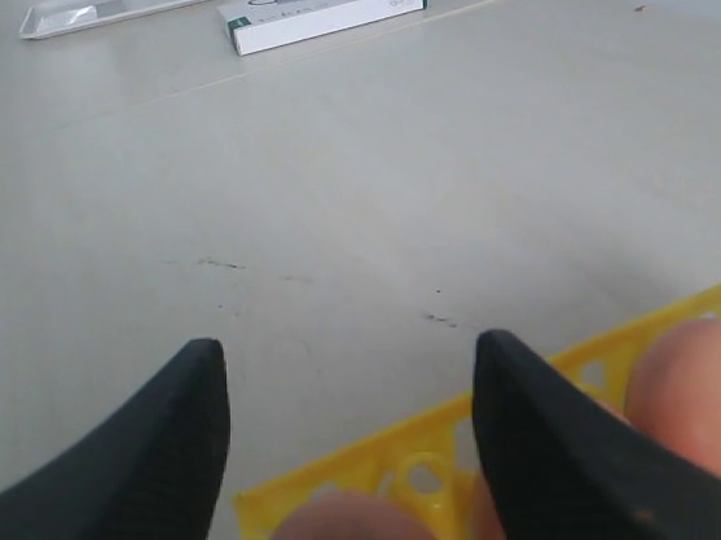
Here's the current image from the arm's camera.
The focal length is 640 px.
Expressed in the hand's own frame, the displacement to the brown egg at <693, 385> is 7.8 cm right, 1.6 cm down and 2.0 cm forward.
